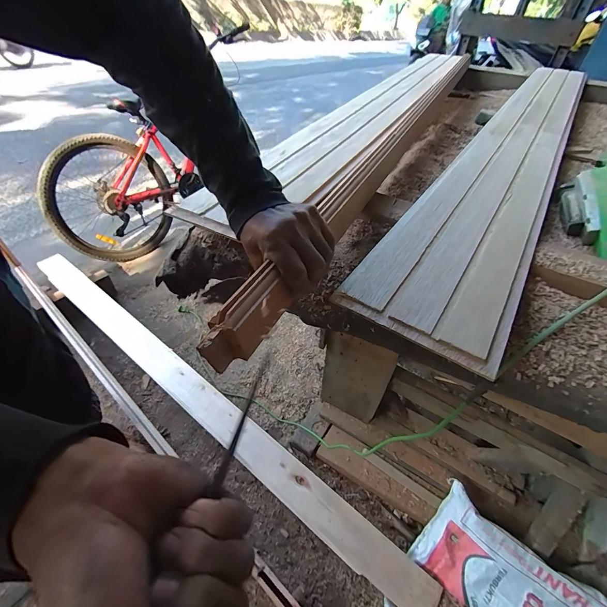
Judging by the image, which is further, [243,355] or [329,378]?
[329,378]

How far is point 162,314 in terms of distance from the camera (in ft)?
4.796

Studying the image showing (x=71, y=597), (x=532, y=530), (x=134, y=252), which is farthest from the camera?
(x=134, y=252)

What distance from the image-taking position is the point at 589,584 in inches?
28.96

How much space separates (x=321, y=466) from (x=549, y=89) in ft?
4.669

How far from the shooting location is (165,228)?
1.858 meters

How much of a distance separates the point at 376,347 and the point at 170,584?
670 mm

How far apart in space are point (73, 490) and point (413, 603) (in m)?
0.968

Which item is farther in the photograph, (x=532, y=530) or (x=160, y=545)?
(x=532, y=530)

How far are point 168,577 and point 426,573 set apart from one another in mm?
942

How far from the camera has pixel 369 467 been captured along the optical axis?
971mm

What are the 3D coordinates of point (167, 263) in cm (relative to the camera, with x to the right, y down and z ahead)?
(-22.3, -6.5, 50.6)

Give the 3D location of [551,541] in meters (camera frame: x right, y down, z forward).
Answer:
(0.608, 0.583, 0.756)

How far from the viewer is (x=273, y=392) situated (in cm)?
118.9

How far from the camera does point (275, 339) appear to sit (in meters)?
1.366

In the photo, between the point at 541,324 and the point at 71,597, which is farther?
the point at 541,324

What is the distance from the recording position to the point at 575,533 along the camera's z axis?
818 millimetres

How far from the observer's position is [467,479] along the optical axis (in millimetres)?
921

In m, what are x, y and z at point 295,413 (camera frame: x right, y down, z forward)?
(-0.029, 0.400, 1.123)

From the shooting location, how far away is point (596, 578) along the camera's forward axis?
74.8 cm

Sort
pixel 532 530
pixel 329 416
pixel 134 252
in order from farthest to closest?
pixel 134 252
pixel 329 416
pixel 532 530

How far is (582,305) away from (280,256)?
1.289 ft

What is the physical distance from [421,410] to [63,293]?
154.6cm
